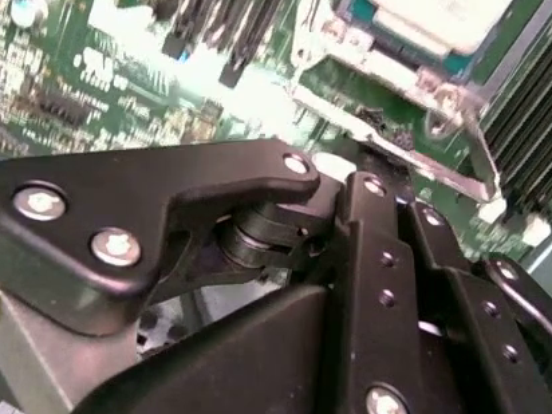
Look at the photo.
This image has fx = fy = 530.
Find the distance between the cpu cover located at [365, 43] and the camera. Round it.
Looks like 18 centimeters.
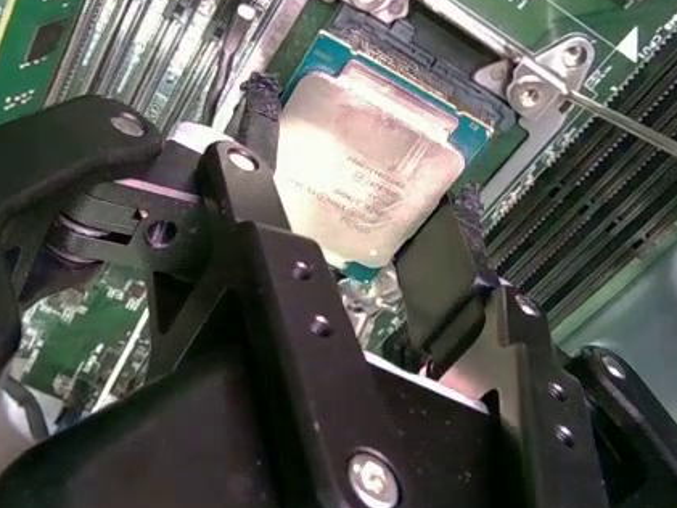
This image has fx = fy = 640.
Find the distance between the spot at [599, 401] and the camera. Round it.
Looks like 11 centimeters.
